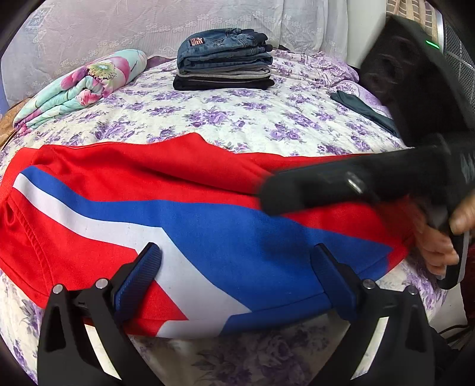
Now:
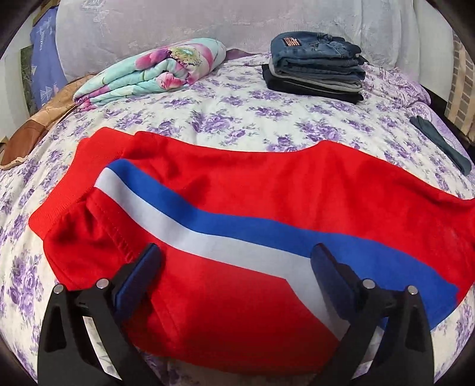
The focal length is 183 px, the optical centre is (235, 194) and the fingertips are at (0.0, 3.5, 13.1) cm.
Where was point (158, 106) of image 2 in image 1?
[74, 122]
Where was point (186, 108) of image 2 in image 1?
[94, 120]
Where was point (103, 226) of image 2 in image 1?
[16, 215]
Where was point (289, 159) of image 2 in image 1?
[161, 147]
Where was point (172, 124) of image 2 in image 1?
[79, 136]
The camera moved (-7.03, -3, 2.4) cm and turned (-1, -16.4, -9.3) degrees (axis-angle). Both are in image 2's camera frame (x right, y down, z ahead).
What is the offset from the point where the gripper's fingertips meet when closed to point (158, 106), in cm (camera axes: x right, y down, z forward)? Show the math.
In image 1: (74, 122)
Lens distortion: too large to triangulate
Depth by eye ≈ 26.9 cm
Right of the camera ≈ -13.3 cm
Down from the camera ≈ -15.3 cm
Offset = (right, down, depth) - fingertips = (-13.3, -15.3, 26.9) - (0.0, 3.5, 13.1) = (-13.3, -18.8, 13.8) cm
Is that point where the fingertips would close? no
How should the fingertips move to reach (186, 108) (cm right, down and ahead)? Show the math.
In image 1: (94, 120)
Lens distortion: too large to triangulate
Depth by eye ≈ 25.4 cm
Right of the camera ≈ -7.6 cm
Down from the camera ≈ -13.4 cm
Offset = (right, down, depth) - fingertips = (-7.6, -13.4, 25.4) - (0.0, 3.5, 13.1) = (-7.6, -16.9, 12.3) cm
Is that point where the fingertips would close? no
